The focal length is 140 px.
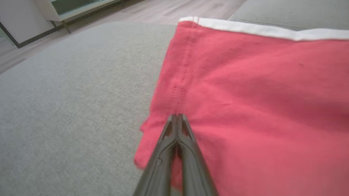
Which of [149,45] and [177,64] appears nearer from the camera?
[177,64]

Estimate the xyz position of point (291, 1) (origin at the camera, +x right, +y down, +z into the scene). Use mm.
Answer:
(362, -301, 433)

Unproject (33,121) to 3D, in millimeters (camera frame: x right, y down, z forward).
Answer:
(-178, 29, 171)

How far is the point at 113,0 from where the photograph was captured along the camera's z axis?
194.8 centimetres

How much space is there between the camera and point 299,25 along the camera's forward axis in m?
0.372

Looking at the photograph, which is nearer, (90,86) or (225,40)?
(225,40)

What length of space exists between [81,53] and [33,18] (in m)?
2.134

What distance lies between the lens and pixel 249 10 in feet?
1.520

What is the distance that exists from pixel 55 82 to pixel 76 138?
5.46 inches

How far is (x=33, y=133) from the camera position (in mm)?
158

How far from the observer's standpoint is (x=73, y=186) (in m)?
0.110

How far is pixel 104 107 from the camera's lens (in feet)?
0.537

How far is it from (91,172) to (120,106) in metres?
0.071

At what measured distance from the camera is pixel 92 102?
17.4 cm

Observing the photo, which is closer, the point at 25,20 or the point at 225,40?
the point at 225,40

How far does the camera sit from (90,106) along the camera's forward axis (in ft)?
0.554

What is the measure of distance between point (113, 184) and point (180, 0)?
8.115 feet

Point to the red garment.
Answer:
(264, 93)
